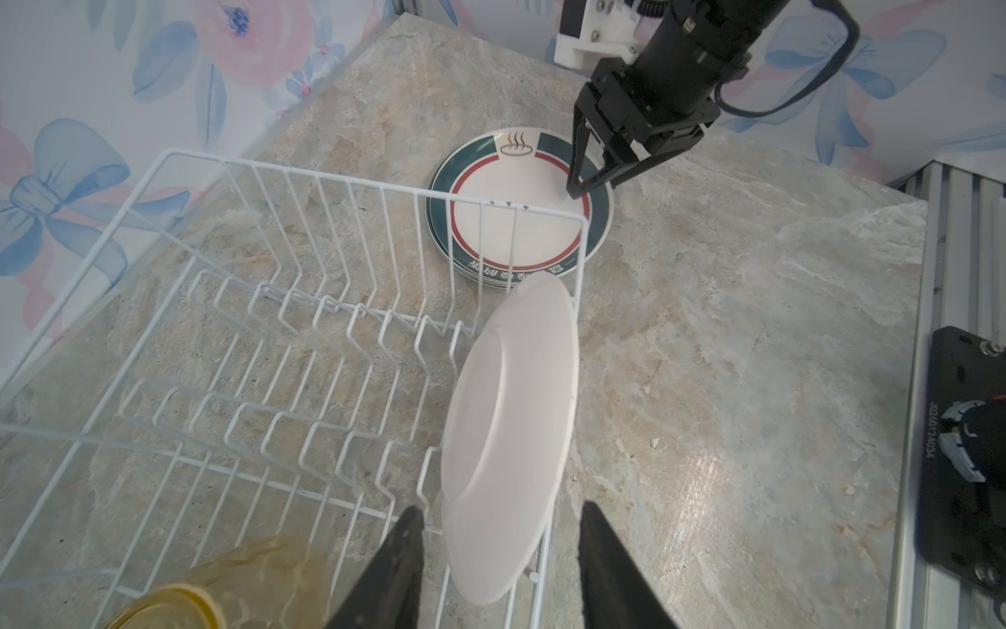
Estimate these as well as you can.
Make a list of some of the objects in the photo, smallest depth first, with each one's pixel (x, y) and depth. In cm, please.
white wire dish rack: [291, 358], 32.9 cm
white plate: [528, 165], 38.3 cm

